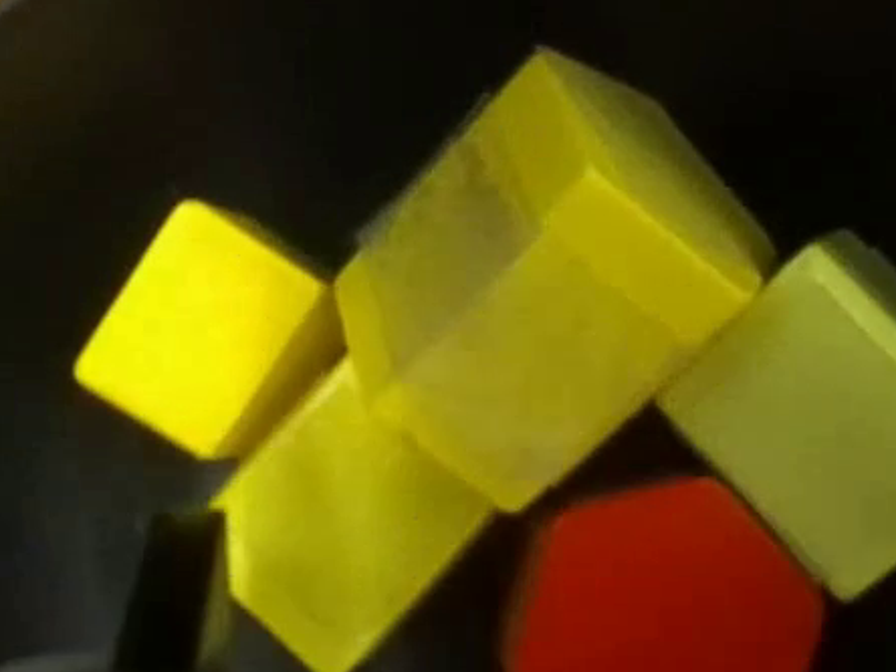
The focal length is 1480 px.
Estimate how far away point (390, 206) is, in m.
0.19
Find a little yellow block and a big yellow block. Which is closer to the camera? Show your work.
Little yellow block: pixel (212, 348), depth ≈ 18.6 cm
Big yellow block: pixel (840, 404), depth ≈ 16.5 cm
Compare the depths: 16.5 < 18.6
Answer: big yellow block
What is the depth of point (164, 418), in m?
0.19
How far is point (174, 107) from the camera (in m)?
0.17
